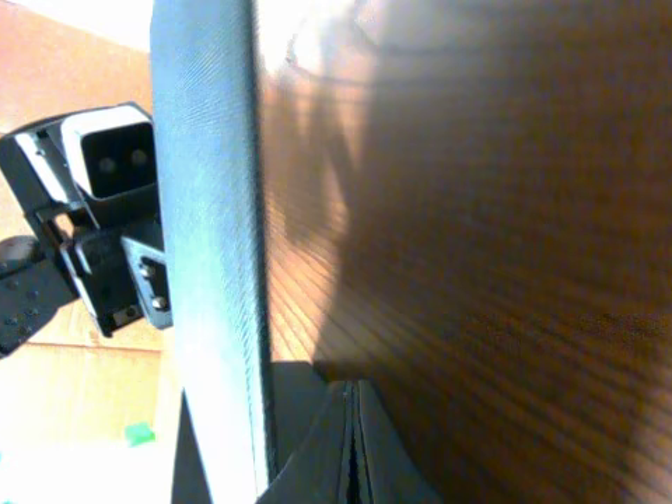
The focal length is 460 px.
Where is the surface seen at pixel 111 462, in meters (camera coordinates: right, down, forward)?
(-0.506, 0.475, 1.034)

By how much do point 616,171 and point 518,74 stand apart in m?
0.054

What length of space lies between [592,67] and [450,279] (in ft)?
0.292

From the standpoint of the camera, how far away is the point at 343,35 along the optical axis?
0.286 meters

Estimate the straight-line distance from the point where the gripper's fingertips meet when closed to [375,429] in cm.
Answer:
2.1

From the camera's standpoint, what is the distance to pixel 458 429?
17.3 cm

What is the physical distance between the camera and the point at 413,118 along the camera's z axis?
213 millimetres

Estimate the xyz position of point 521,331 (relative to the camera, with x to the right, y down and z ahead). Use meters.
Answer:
(0.062, 0.026, 0.149)

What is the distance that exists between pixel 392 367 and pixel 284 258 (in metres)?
0.166

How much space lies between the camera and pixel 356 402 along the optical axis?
0.281 feet

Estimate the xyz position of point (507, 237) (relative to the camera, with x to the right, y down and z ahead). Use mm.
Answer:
(60, -5, 158)

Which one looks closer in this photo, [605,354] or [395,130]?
[605,354]

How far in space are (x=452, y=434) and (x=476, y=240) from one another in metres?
0.076

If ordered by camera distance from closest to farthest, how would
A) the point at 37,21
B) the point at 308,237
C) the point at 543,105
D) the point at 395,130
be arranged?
the point at 543,105, the point at 395,130, the point at 308,237, the point at 37,21

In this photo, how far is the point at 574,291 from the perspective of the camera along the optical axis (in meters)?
0.133

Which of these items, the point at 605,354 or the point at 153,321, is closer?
the point at 605,354

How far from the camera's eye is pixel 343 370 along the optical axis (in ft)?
0.844

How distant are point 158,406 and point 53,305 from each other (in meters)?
0.775

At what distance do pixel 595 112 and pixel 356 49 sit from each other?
0.174 m

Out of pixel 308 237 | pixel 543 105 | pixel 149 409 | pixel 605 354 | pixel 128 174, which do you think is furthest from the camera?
pixel 149 409

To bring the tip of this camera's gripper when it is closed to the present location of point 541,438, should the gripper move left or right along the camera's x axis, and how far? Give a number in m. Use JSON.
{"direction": "right", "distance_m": 0.061}

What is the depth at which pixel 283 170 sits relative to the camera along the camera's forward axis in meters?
0.373

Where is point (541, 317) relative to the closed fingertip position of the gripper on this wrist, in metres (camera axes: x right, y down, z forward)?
(0.063, -0.014, 0.048)

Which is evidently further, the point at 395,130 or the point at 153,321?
the point at 153,321

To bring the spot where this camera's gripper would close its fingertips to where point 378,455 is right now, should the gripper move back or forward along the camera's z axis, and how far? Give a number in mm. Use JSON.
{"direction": "back", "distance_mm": 27}

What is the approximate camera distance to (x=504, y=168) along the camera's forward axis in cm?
16.0

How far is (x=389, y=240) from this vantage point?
0.737 ft
